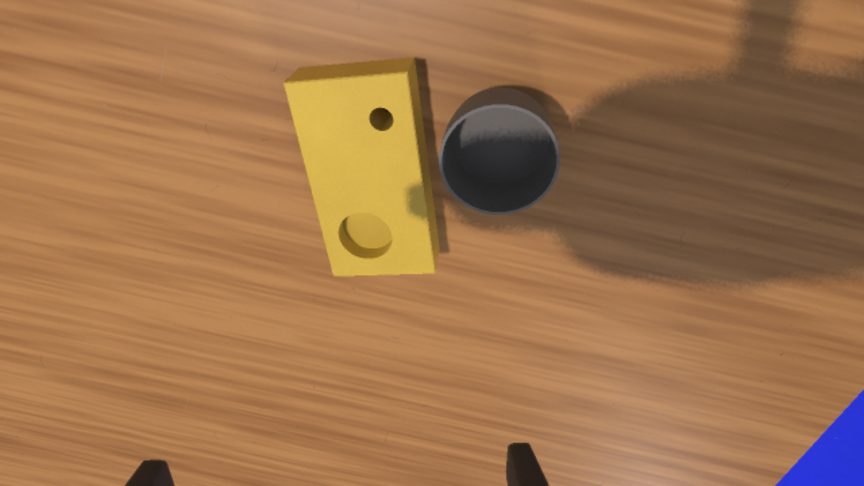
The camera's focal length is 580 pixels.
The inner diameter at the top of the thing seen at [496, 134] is 1.6 in.
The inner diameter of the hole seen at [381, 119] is 0.3 in.
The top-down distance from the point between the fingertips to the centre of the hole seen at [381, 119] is 1.1 in.
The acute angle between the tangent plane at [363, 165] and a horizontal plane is 0 degrees.
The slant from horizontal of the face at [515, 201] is 88 degrees.
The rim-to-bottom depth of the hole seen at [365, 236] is 0.3 in.
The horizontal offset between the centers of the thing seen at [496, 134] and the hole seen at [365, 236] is 2.5 in.
